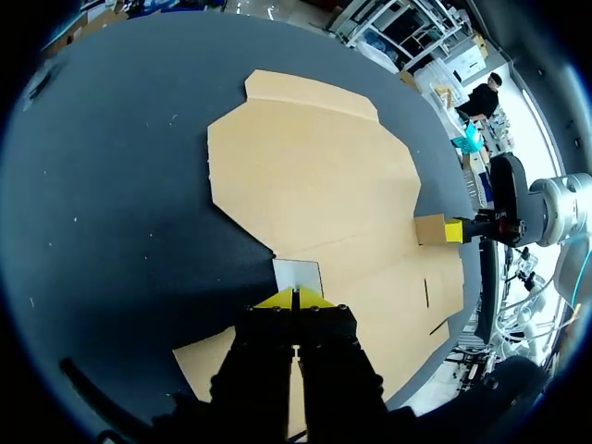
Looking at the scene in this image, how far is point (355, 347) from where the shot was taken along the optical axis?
61mm

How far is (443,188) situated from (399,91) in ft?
0.808

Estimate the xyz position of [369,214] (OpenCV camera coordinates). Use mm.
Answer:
(70, -3, 181)

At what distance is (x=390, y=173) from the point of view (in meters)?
0.215

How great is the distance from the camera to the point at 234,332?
0.105 meters

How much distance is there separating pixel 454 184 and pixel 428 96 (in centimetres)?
85.2

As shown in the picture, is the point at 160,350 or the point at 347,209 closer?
the point at 160,350

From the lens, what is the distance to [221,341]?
9.8 centimetres

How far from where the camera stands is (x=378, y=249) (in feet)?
0.581

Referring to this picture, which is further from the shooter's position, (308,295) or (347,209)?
(347,209)

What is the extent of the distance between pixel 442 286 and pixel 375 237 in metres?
0.177

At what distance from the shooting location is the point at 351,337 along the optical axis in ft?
0.214

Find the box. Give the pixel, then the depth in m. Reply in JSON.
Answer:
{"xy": [314, 177], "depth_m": 0.162}

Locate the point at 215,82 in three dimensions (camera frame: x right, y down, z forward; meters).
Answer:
(-0.078, -0.128, 0.141)

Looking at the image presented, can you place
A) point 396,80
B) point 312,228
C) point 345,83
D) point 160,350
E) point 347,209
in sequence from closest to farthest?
point 160,350
point 312,228
point 347,209
point 345,83
point 396,80

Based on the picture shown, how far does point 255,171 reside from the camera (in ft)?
0.454

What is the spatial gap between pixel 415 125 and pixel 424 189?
164 mm

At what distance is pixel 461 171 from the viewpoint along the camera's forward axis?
43.5 centimetres
